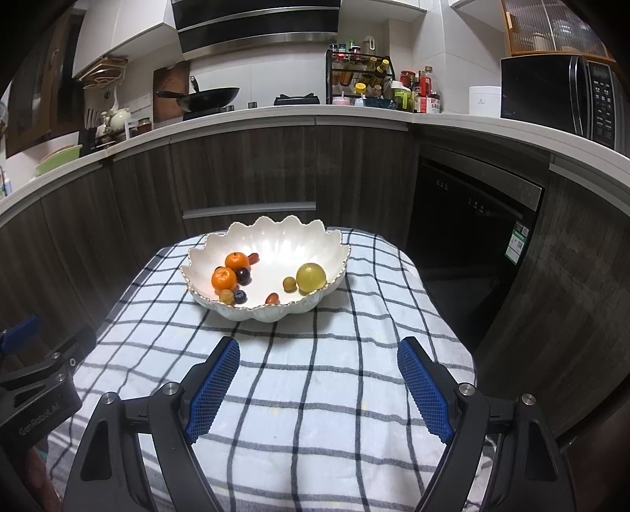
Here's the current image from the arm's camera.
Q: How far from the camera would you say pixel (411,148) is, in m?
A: 0.818 meters, roughly.
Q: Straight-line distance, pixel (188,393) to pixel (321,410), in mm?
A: About 202 millimeters apart.
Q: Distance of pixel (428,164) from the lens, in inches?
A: Roughly 29.2 inches from the viewpoint.
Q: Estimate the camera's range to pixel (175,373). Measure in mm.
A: 259 millimeters or so.
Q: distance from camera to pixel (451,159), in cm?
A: Approximately 59.0 centimeters.
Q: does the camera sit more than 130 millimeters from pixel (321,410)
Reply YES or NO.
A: YES.
